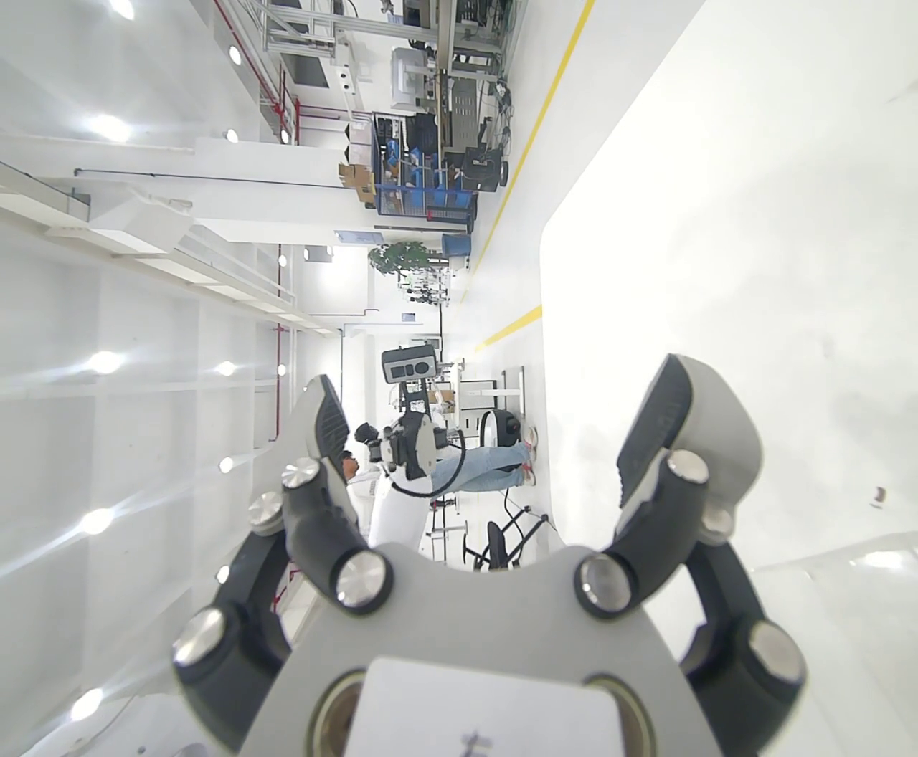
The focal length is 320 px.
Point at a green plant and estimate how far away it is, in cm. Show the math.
Pixel: (403, 256)
Edges: (370, 262), (429, 253)
Apparent size = √((429 − 370)² + (262 − 253)²) = 60 px
Physical size ≈ 111.0 cm
Depth = focal length × physical size ÷ apparent size = 320 × 111.0 ÷ 60 = 592.0 cm
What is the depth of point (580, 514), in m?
0.486
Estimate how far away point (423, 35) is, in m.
3.293
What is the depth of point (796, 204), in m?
0.208
